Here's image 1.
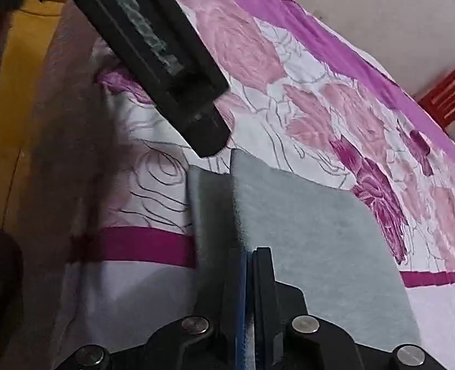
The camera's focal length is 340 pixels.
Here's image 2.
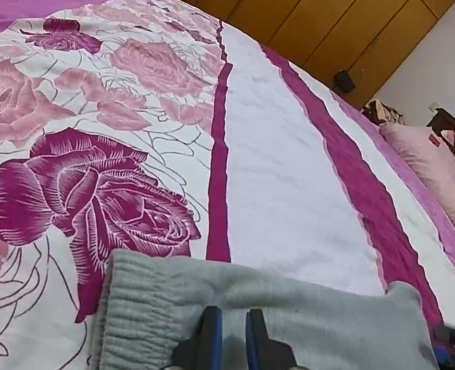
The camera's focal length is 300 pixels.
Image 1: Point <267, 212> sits 17.2 centimeters from the camera.
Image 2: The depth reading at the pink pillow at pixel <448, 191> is 110.6 centimeters.
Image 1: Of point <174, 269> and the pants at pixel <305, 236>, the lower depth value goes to point <174, 269>.
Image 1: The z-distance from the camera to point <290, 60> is 32.4 centimeters.
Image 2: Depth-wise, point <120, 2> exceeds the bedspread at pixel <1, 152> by 42.8 centimeters.
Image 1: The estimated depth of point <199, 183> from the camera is 16.5 centimeters.
